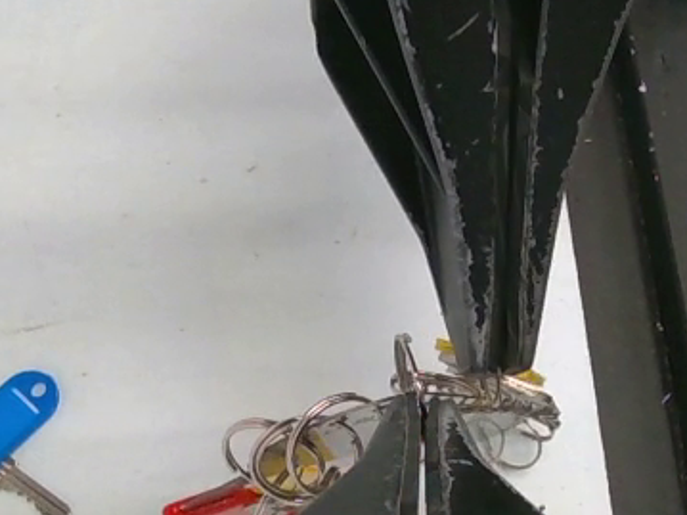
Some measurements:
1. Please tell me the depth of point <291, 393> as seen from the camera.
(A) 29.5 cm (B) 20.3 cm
(A) 29.5 cm
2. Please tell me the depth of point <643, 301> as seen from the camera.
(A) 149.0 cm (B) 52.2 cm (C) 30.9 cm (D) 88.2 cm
(C) 30.9 cm
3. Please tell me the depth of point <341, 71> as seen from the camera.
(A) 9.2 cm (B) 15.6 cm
(B) 15.6 cm
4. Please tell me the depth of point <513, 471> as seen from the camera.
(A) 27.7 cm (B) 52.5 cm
(A) 27.7 cm
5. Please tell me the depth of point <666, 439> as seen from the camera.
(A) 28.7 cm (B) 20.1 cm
(A) 28.7 cm
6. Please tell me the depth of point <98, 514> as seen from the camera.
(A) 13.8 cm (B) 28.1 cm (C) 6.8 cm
(B) 28.1 cm
